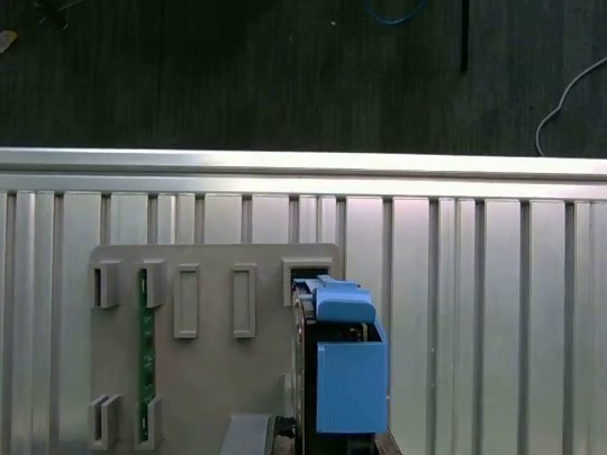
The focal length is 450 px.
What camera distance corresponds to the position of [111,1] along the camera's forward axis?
122.5 cm

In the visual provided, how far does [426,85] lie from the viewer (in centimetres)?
122.4

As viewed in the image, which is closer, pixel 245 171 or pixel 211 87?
pixel 245 171

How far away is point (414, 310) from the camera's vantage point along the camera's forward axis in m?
0.375

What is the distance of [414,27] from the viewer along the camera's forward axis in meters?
1.230

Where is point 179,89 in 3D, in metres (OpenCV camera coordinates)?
(-0.334, -0.371, 1.212)

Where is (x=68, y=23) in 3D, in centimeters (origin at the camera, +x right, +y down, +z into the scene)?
(-63.9, -55.5, 122.3)

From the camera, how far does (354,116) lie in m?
1.214

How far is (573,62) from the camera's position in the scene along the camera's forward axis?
1.247m

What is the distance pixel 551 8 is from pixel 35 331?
1453mm

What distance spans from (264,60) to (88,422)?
42.08 inches

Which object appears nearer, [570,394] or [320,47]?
[570,394]

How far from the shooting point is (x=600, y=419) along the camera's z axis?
37.3cm

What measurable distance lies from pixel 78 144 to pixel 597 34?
1467mm

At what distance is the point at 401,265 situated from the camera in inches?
14.82

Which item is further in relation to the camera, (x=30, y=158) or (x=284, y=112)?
(x=284, y=112)

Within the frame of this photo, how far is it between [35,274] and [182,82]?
951 mm

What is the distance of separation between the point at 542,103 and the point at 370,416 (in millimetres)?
1350

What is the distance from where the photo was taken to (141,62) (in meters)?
1.216

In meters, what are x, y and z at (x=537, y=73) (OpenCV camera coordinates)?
(0.650, -0.427, 1.240)

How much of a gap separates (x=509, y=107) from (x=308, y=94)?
0.556 metres
